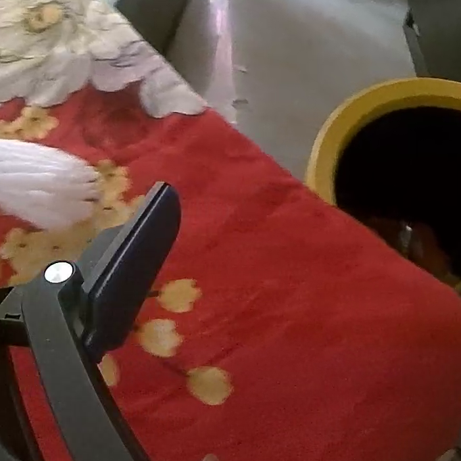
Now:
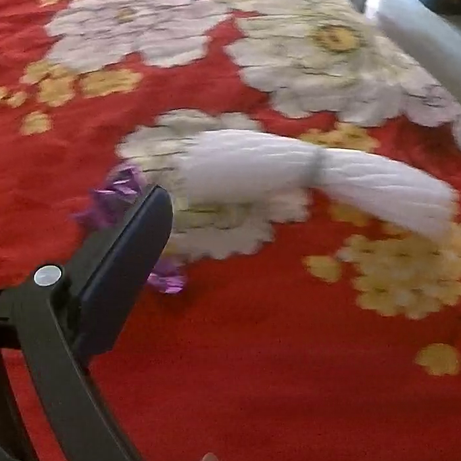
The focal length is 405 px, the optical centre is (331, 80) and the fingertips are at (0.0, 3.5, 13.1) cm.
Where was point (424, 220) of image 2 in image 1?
[31, 209]
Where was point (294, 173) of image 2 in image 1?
out of view
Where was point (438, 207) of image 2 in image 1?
[42, 193]
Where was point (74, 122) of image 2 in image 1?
out of view
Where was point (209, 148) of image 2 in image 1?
out of view
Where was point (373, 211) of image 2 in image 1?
out of view
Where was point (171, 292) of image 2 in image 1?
out of view
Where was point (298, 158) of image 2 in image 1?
out of view
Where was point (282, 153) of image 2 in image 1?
out of view
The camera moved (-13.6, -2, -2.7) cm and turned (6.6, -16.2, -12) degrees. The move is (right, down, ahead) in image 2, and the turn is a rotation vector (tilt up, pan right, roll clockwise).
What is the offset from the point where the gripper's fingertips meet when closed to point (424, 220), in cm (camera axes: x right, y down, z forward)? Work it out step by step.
Same point in image 1: (31, 209)
Lens distortion: too large to triangulate
Estimated depth ≈ 17.6 cm
Right of the camera ≈ 4.3 cm
Down from the camera ≈ 6.5 cm
From the fingertips = (right, down, depth) − fingertips = (4.3, 6.5, 17.6) − (0.0, 3.5, 13.1) = (4.3, 3.0, 4.5) cm
Between the fingers? no
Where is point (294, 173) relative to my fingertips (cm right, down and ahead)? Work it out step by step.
Same point in image 1: out of view, so can't triangulate
Estimated depth ≈ 19.5 cm
Right of the camera = (x − centre x) × depth / focal length = (294 − 331) × 19.5 / 405 = -1.8 cm
Down from the camera = (y − centre y) × depth / focal length = (173 − 80) × 19.5 / 405 = 4.5 cm
From the fingertips = (right, down, depth) − fingertips = (-1.8, 4.5, 19.5) − (0.0, 3.5, 13.1) = (-1.8, 1.0, 6.4) cm
Between the fingers? no
